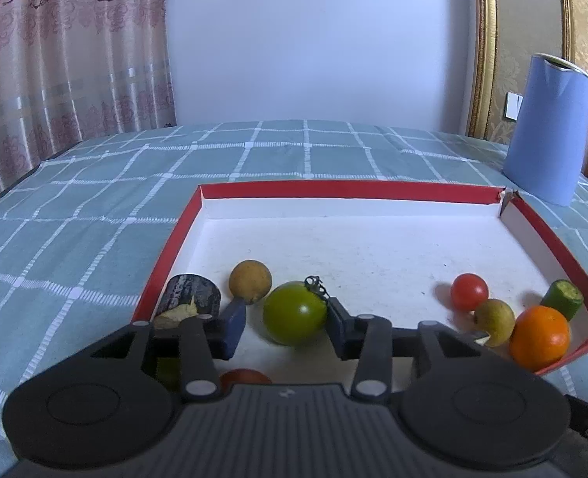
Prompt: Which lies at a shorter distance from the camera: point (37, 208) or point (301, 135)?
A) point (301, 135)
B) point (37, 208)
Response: B) point (37, 208)

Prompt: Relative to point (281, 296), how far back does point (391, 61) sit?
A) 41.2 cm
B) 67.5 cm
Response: B) 67.5 cm

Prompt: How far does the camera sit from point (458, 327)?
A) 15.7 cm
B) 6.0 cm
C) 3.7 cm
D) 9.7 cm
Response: A) 15.7 cm

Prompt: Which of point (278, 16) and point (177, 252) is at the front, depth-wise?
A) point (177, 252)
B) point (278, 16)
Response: A) point (177, 252)

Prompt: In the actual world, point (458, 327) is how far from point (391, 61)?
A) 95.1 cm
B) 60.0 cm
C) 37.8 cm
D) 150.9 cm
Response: A) 95.1 cm

